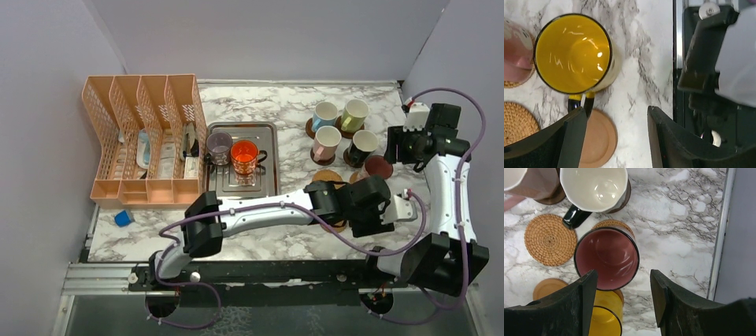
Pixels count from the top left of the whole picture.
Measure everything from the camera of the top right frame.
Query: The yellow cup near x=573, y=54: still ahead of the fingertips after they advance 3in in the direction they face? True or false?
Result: true
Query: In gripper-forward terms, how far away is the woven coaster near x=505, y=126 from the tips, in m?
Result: approximately 0.080m
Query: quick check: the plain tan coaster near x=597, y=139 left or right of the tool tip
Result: left
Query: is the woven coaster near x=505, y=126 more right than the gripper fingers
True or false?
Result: false
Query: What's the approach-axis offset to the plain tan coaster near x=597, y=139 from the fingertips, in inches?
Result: approximately 2.3in
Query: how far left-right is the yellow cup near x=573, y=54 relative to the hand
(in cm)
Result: left by 6.9cm
